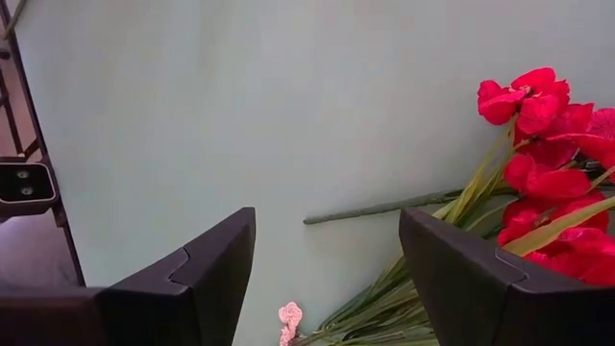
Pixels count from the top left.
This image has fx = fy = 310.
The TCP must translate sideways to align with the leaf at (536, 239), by 73 mm right.
